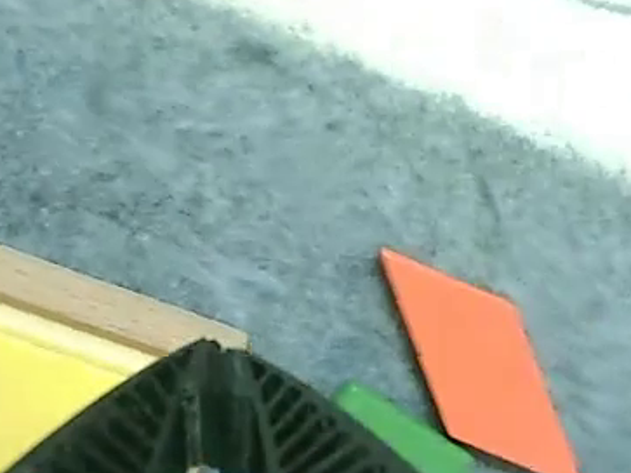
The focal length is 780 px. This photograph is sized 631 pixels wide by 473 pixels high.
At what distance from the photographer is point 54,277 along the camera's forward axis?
18.3 cm

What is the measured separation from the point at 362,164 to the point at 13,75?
8.9cm

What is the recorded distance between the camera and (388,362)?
0.198 m

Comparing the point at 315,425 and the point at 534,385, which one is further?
the point at 534,385

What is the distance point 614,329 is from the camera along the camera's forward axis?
0.659 feet

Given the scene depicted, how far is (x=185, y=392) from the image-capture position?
0.368 feet

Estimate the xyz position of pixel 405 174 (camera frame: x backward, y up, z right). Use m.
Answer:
(-0.196, 0.015, 0.022)

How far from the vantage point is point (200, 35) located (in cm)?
19.1

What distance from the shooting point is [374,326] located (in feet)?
0.647

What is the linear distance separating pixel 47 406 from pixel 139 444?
9.3 cm

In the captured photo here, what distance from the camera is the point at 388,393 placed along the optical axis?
0.198 meters

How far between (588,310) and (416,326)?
4.6cm

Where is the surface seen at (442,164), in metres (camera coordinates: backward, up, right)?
(-0.196, 0.018, 0.031)

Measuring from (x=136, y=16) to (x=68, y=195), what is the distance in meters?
0.047

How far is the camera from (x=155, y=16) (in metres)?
0.190

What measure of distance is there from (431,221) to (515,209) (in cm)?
2.1

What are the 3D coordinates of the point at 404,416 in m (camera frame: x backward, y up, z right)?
(-0.189, -0.043, 0.021)

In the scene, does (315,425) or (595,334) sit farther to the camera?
(595,334)

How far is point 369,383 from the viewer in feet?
0.648

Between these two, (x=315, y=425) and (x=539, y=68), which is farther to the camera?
(x=539, y=68)

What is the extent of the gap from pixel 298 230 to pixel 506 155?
0.055 m
